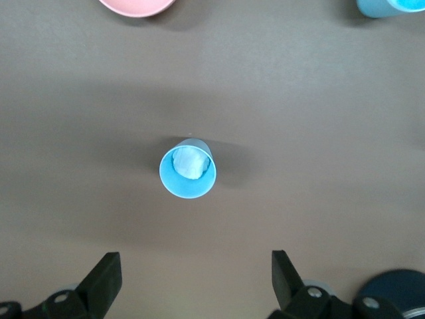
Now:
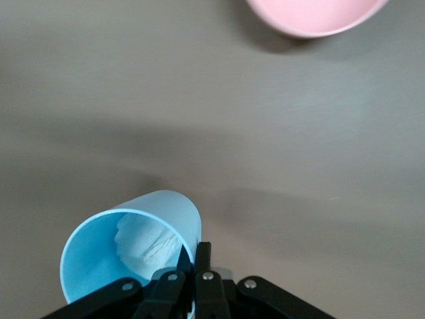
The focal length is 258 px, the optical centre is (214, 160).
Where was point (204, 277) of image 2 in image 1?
on the gripper
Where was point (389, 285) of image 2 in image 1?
[234, 194]
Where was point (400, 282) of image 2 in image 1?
[240, 192]
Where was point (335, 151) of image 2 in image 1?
[184, 98]
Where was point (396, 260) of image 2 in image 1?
[237, 176]
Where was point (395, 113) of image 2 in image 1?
[223, 69]
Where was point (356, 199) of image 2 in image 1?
[204, 133]
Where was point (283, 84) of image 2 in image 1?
[142, 49]
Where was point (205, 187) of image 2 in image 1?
[98, 128]
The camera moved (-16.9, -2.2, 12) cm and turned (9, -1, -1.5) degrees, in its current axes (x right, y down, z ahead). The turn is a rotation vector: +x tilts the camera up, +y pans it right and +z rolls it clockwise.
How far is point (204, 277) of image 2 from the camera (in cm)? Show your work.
Match in image 1: it moves with the camera, so can't triangulate
Depth by eye ≈ 11.6 cm
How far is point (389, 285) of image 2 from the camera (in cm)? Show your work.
Match in image 1: (234, 194)
Lens distortion: small
With the camera's turn undone = (234, 194) rotated by (-9, 1, 1.5) degrees = (238, 237)
Parallax in x = 238 − 389 = -151 px
Pixels from centre = 238 − 214 = 24 px
Depth = (focal length × move right − pixels from centre × move ahead) / parallax = (258 × (-16.9) − 24 × 12) / (-151) = (-4360.2 − 288) / (-151) = -4648.2 / (-151) = 30.8 cm
